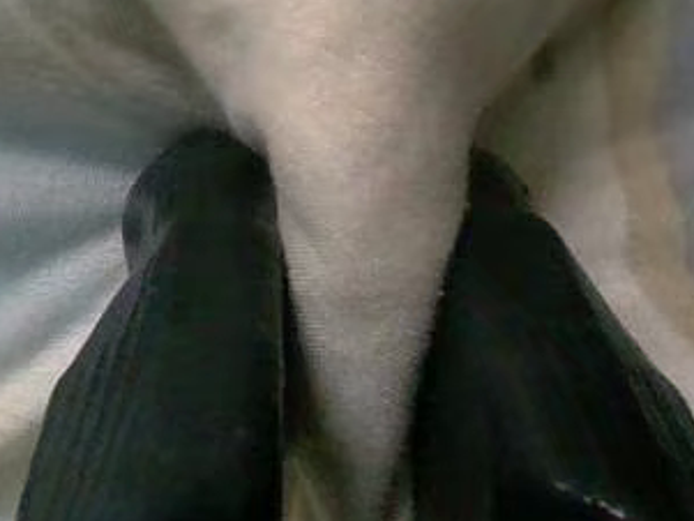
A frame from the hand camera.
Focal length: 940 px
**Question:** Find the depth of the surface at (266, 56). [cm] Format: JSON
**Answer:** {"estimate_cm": 6.7}

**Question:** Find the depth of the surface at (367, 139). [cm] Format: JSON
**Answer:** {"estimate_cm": 6.6}

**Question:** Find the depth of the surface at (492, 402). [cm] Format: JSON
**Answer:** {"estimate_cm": 6.5}

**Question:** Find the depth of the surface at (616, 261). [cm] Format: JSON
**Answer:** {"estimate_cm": 10.5}

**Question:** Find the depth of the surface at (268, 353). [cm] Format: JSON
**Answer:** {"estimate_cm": 6.4}

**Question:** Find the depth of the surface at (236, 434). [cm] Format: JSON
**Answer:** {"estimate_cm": 6.2}

